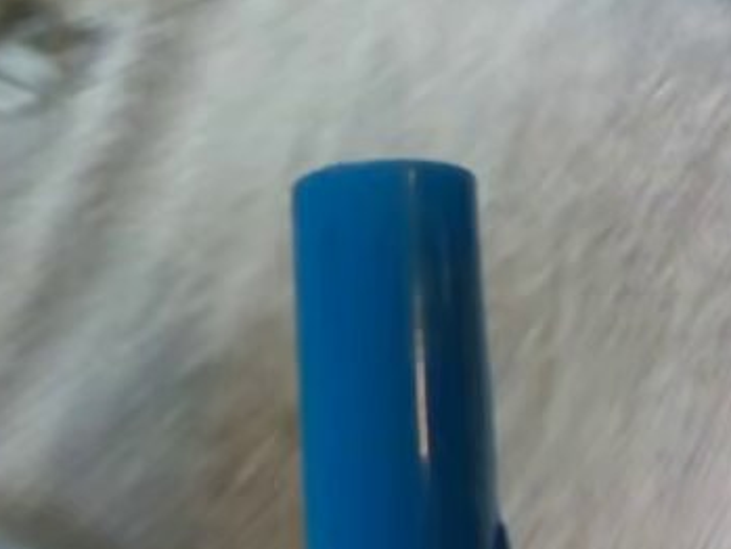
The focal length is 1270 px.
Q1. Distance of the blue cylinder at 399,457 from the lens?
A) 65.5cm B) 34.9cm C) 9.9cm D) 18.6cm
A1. C

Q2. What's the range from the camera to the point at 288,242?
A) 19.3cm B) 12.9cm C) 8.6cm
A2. A

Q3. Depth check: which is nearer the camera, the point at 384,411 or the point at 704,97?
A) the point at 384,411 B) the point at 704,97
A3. A

